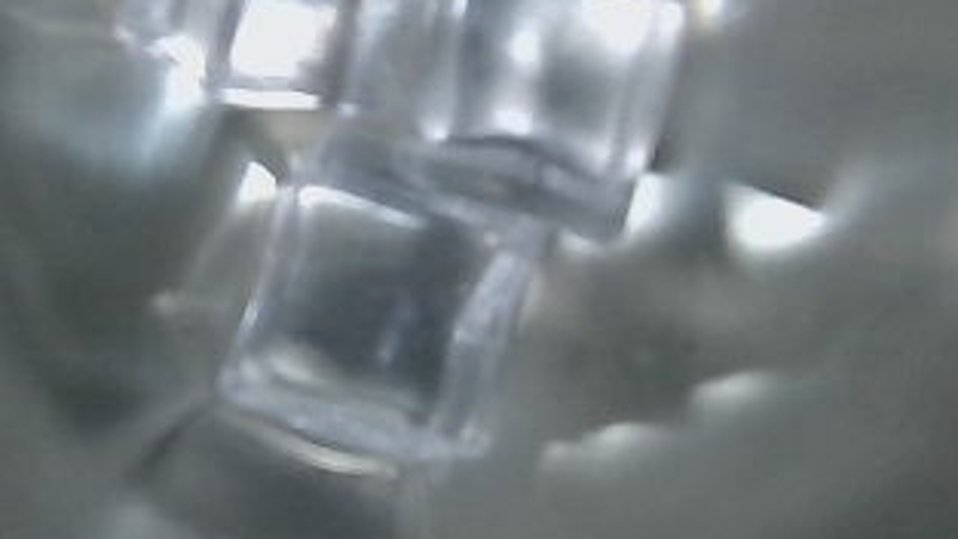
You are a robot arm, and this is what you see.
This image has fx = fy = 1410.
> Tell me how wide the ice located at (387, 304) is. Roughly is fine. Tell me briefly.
The real width of the ice located at (387, 304) is roughly 2 cm.
